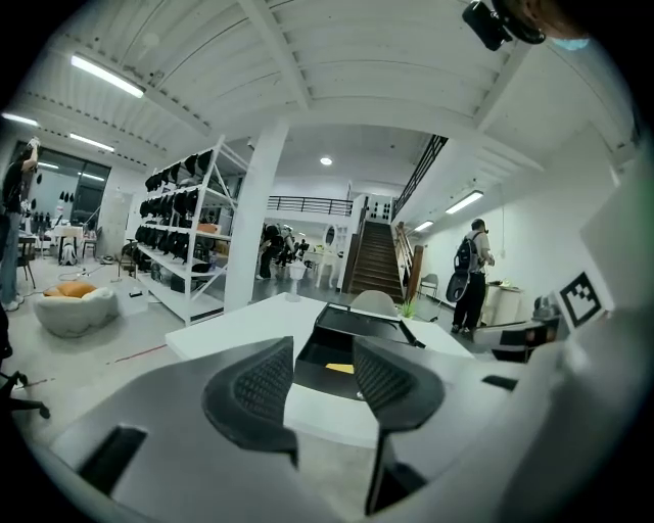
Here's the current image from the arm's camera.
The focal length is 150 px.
How far from the spot at pixel <204, 185> is the spot at pixel <200, 163>?
(1) 78 mm
(2) 465 mm
(3) 141 mm
(4) 256 mm
(4) 256 mm
How far from the spot at pixel <444, 162> is the spot at pixel <213, 191>?
(1) 3378 mm
(2) 2045 mm
(3) 5581 mm
(1) 3378 mm
How far from the spot at pixel <272, 319> is the spot at pixel <378, 331>?
(1) 1030 mm
(2) 332 mm
(3) 1814 mm
(4) 585 mm
(2) 332 mm
How much further from the camera does the spot at pixel <200, 163> appear to be than the spot at pixel <378, 331>?
(1) 1247 mm
(2) 732 mm
(3) 429 mm
(4) 2125 mm
(2) 732 mm
depth from camera for the spot at pixel <213, 191>
(1) 2556 mm
(2) 596 mm
(3) 1234 mm
(4) 288 mm
(3) 1234 mm
Is the spot at pixel <384, 167> at a shallower depth than the spot at pixel <272, 319>?
(1) Yes
(2) No
(2) No
Does the spot at pixel <204, 185> fall at a range of less than 2000 mm from the camera?
(1) Yes
(2) No
(1) Yes
Along the viewing direction, how far away is the spot at pixel <444, 162>?
(1) 1073 mm
(2) 2002 mm
(2) 2002 mm
